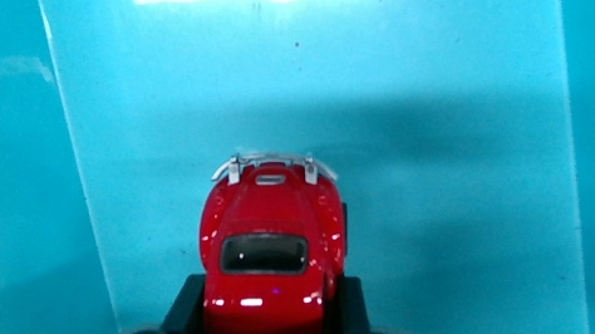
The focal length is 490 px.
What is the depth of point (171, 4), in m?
0.211
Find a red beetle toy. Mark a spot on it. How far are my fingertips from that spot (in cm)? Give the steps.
Where the fingertips would meet: pixel (276, 305), depth ~ 16.4 cm
Red beetle toy: pixel (273, 232), depth ~ 13.7 cm
Ahead = object depth - fingertip depth = 13.7 - 16.4 = -2.7 cm
Right of the fingertips ~ 0.1 cm
Down from the fingertips ~ -3.0 cm
Total distance = sqrt(ahead**2 + right**2 + down**2) = sqrt((-2.7)**2 + 0.1**2 + (-3.0)**2) = 4.0 cm
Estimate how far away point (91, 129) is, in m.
0.222
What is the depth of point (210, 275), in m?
0.134
